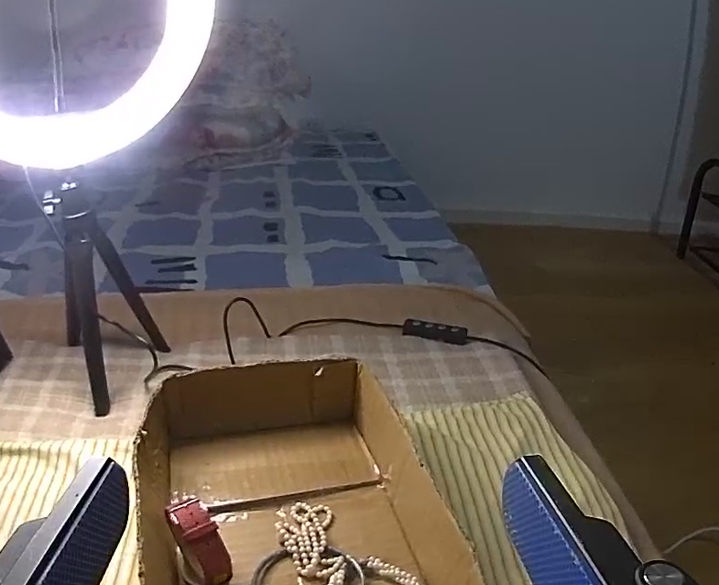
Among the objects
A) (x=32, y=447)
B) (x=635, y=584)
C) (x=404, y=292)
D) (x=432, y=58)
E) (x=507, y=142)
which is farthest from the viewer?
(x=507, y=142)

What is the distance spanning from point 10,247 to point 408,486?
75.9 cm

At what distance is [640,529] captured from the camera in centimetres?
38.3

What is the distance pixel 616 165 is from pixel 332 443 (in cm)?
181.7

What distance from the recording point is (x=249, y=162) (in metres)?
1.218

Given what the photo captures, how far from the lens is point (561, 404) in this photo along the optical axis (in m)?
0.537

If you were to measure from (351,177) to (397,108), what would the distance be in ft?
1.964

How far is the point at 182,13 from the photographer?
375 mm

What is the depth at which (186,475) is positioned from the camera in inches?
15.48

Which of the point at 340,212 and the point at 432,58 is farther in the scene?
the point at 432,58

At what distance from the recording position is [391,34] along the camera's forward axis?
62.11 inches

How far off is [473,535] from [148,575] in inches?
8.63

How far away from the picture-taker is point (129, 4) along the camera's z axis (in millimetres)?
364

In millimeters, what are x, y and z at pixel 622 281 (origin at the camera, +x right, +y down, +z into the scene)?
(800, -39, 1584)

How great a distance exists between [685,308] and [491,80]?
3.007ft

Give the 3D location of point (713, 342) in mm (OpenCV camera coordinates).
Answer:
(952, 124, 1291)

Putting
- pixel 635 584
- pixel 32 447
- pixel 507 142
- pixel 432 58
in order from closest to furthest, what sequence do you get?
pixel 635 584
pixel 32 447
pixel 432 58
pixel 507 142

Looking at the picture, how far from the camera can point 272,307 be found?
643 mm

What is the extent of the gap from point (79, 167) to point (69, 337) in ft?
0.669

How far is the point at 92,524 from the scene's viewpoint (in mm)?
92

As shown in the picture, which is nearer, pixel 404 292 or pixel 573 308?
pixel 404 292

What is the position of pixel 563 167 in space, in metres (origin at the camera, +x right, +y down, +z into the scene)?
(0.717, -0.436, 1.850)

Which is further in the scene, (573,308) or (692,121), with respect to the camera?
(692,121)
